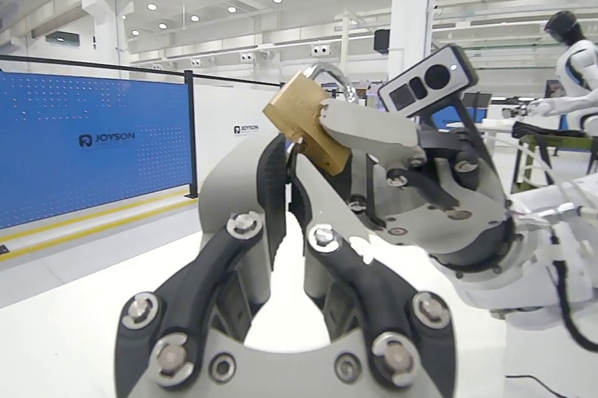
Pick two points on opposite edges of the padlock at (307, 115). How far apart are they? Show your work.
Real size ≈ 4.5 cm
Opposite edges: (280, 90), (350, 155)
Apparent size = √((350 − 280)² + (155 − 90)²) = 96 px
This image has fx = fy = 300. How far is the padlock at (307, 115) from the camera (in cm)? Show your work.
Distance = focal length × real size ÷ apparent size = 300 × 4.5 ÷ 96 = 14.1 cm
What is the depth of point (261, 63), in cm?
692.5
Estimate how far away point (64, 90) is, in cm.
180.5
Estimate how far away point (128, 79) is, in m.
2.156
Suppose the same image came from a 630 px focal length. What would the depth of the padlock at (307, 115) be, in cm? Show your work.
Distance = focal length × real size ÷ apparent size = 630 × 4.5 ÷ 96 = 29.5 cm
